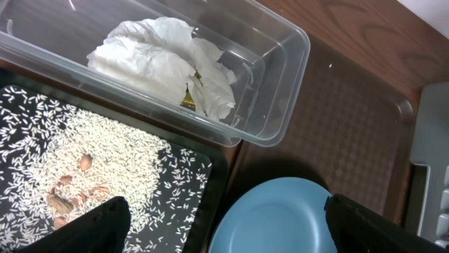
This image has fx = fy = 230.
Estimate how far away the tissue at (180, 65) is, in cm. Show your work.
Physical size ≈ 13.9 cm
Endpoints: (111, 32), (231, 89)
Size in pixels = √((231 - 111)² + (89 - 32)²) = 133 px
Depth = focal length · physical size / size in pixels = 230 · 13.9 / 133 = 24.0 cm
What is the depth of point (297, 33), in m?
0.238
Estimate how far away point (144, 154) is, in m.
0.273
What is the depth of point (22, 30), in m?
0.248
